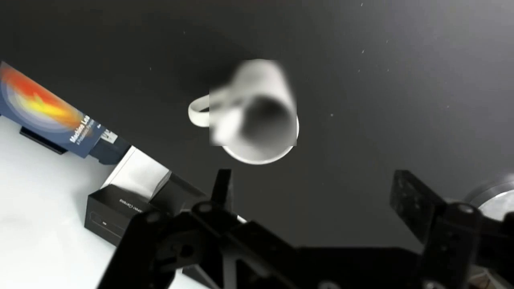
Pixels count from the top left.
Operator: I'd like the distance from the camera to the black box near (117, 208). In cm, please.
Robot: Around 70.8 cm.
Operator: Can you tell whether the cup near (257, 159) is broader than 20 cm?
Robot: No.
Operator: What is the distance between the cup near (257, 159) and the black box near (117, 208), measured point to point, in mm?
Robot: Looks like 525 mm.
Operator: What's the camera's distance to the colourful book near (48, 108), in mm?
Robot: Around 684 mm.
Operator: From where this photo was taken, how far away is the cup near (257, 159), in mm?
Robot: Roughly 330 mm from the viewpoint.
